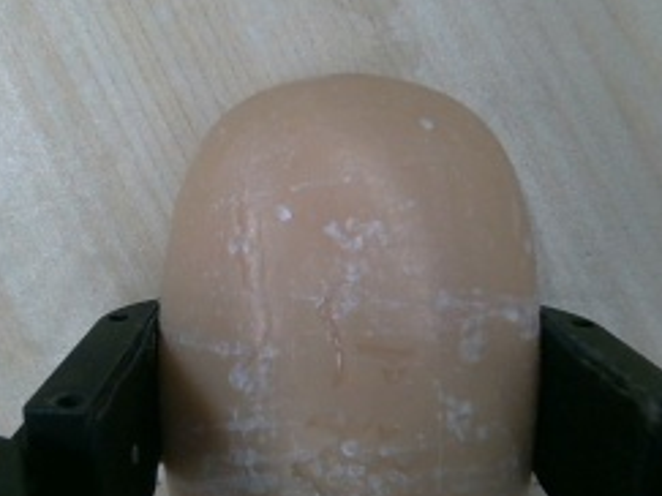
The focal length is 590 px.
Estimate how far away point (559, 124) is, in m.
0.10
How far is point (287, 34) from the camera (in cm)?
10.3
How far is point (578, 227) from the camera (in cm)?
10.6
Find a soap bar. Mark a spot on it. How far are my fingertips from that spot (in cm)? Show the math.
Where the fingertips would meet: at (329, 331), depth: about 11.2 cm
Soap bar: at (350, 317), depth: about 7.1 cm
Ahead = object depth - fingertip depth = 7.1 - 11.2 = -4.1 cm
Right of the fingertips: about -0.1 cm
Down from the fingertips: about -0.4 cm
Straight-line distance = sqrt(ahead^2 + right^2 + down^2) = sqrt((-4.1)^2 + (-0.1)^2 + (-0.4)^2) = 4.1 cm
